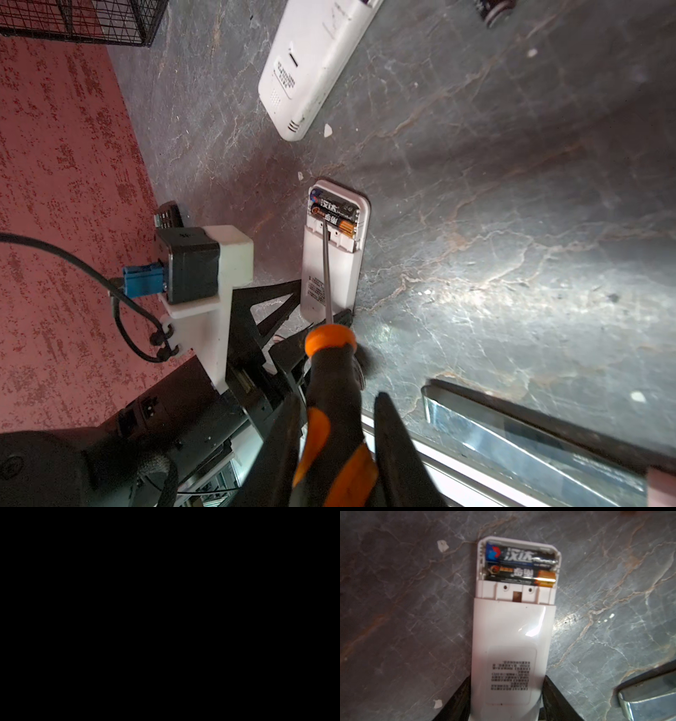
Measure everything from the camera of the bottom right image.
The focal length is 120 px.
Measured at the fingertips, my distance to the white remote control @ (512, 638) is 4.3cm.
